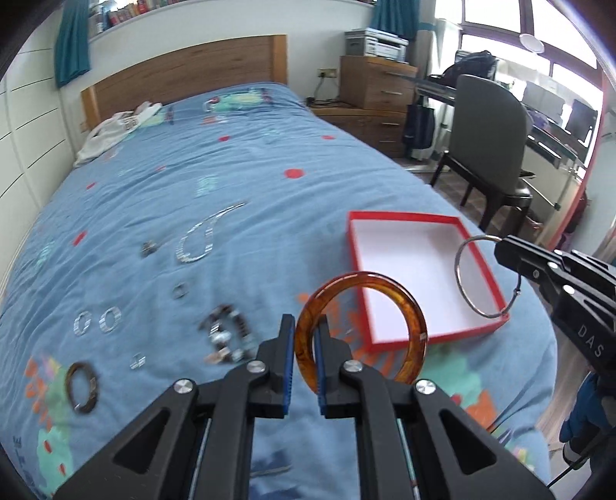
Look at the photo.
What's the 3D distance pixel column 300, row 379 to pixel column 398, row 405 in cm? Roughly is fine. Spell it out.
nineteen centimetres
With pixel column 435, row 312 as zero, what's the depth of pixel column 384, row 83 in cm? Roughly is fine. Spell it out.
one hundred one centimetres
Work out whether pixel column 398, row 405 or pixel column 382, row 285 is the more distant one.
pixel column 382, row 285
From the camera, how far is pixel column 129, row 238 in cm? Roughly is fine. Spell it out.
thirty-six centimetres
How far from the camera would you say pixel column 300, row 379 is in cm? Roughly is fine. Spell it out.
twenty-three centimetres
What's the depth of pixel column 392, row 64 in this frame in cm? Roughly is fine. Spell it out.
one hundred seventeen centimetres
